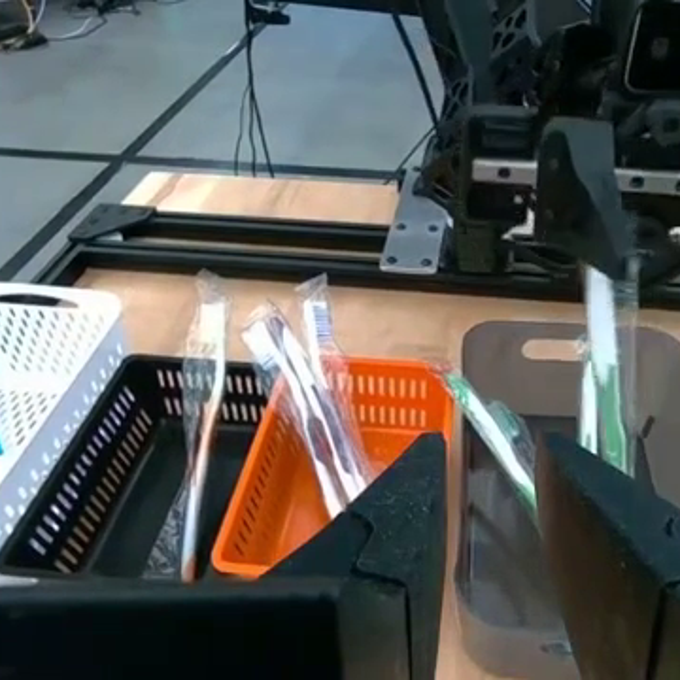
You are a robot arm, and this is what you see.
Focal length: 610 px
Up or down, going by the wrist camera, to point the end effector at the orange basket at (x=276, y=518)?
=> down
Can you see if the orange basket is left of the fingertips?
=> yes
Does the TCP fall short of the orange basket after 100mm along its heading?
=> yes
